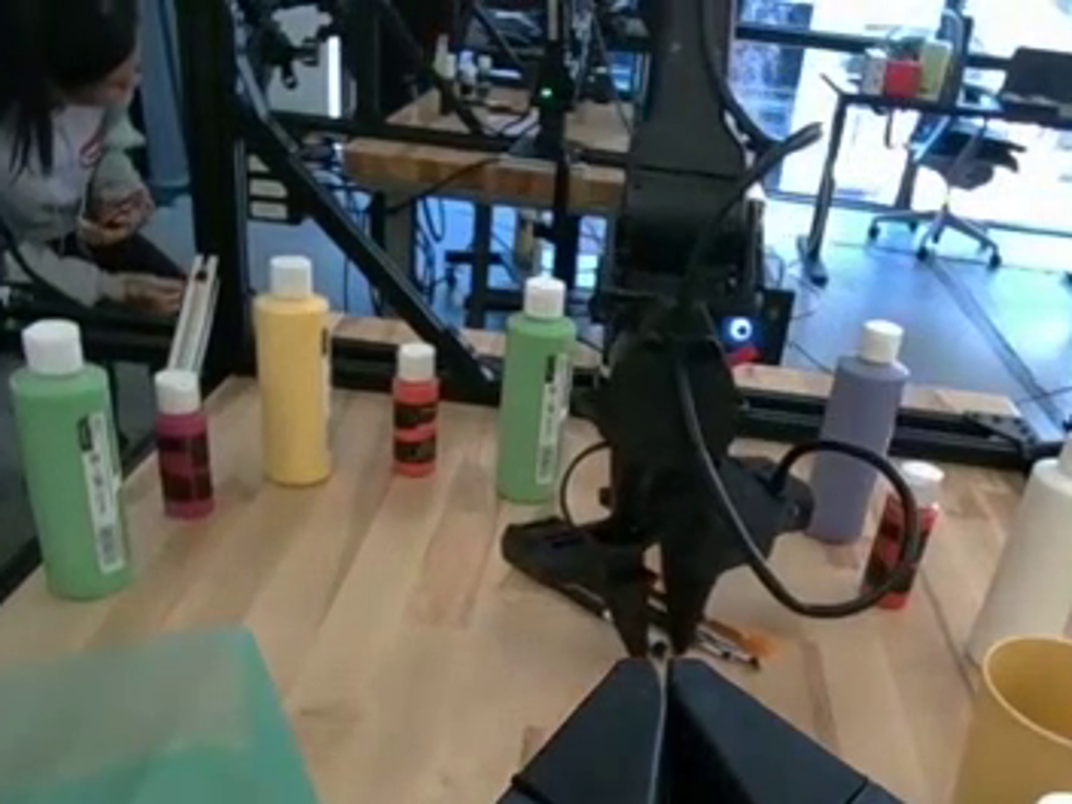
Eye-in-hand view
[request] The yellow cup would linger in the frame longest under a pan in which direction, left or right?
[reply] Right.
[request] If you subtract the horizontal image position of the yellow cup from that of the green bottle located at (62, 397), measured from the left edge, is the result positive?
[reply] No.
